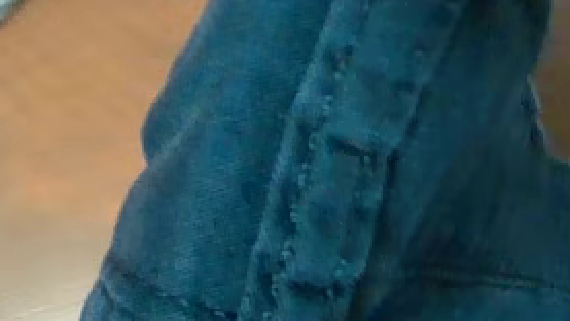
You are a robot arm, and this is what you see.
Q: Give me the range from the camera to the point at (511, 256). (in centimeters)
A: 26.5
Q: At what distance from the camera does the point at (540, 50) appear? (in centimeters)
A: 27.4
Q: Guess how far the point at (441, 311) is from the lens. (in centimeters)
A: 26.2
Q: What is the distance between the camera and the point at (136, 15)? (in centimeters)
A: 28.5
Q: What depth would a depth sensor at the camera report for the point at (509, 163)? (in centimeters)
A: 26.6
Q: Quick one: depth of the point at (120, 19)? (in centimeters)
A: 28.5
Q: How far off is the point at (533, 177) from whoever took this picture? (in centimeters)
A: 26.9
